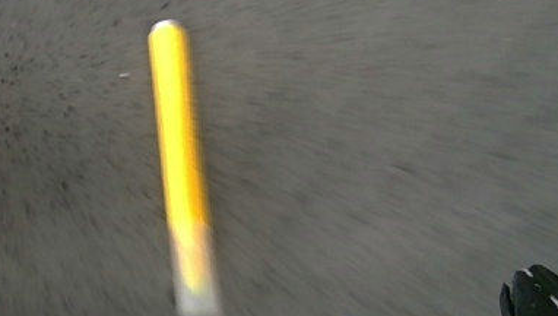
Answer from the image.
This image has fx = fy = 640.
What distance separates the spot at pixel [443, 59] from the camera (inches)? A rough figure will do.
around 13 inches

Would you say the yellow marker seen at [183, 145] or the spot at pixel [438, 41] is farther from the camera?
the spot at pixel [438, 41]

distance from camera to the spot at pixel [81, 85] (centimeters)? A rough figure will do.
around 29 centimeters

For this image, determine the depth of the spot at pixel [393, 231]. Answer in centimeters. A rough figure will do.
around 28 centimeters

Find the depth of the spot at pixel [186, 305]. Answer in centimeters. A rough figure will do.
around 25 centimeters

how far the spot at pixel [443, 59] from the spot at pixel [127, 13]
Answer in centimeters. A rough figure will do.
around 16 centimeters

